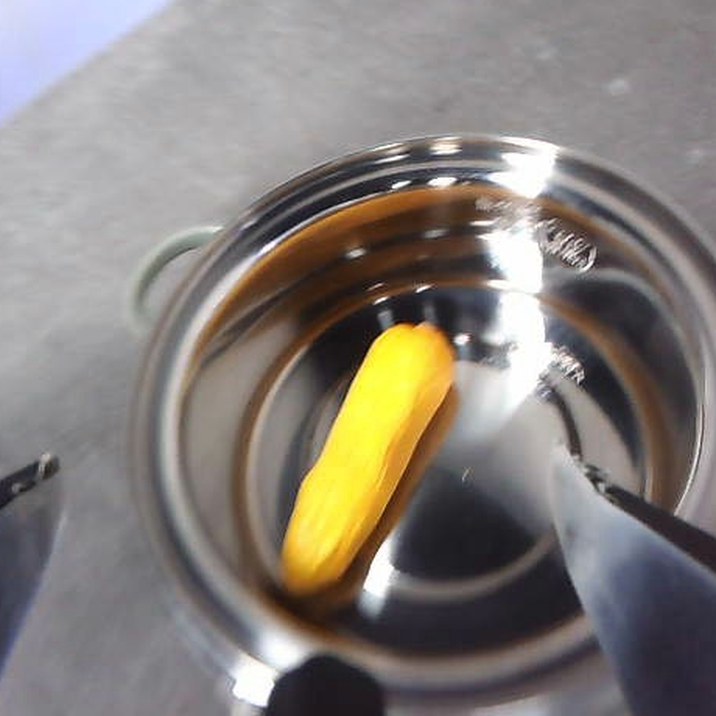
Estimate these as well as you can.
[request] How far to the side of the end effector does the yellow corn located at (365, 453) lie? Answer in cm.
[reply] right 2.3 centimeters
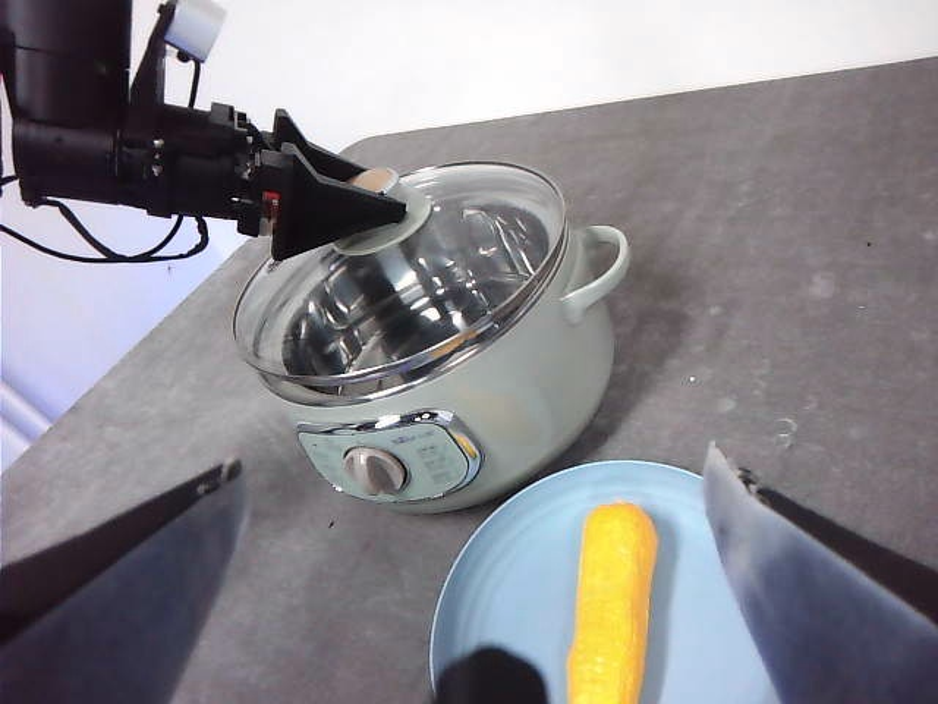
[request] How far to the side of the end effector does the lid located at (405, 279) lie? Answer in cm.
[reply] left 6.2 centimeters
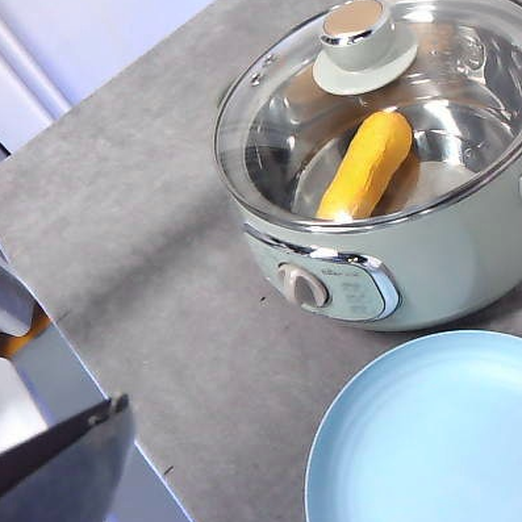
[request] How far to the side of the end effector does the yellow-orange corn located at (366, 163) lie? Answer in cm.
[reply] right 1.8 centimeters
